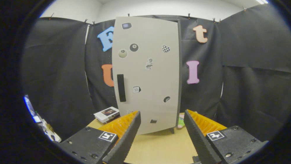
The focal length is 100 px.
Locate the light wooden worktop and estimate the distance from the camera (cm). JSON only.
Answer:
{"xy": [159, 147], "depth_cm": 56.9}

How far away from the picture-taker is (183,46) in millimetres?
1100

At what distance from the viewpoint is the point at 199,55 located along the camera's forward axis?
106.8cm

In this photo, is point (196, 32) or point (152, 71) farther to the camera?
point (196, 32)

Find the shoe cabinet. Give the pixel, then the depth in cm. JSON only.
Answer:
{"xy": [147, 76], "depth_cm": 50.6}

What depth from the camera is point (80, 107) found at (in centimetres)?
125.3

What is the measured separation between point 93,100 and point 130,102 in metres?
1.335

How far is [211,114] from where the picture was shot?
122.6 cm

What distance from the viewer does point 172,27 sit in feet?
1.572

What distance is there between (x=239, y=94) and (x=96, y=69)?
6.896 ft

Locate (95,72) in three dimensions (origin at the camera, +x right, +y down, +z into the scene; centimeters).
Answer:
(-78.9, -15.5, 137.8)

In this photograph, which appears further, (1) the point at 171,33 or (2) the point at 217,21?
(2) the point at 217,21

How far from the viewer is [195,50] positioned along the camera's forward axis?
1078 mm

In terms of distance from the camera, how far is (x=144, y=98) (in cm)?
52.4

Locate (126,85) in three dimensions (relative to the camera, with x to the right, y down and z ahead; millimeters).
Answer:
(-97, 20, 483)

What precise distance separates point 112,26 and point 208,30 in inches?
57.49

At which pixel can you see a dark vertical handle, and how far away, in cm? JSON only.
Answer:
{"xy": [121, 87], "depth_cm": 46.9}

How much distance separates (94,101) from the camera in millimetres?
1504

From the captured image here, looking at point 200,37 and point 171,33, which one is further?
point 200,37

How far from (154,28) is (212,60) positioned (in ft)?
3.483
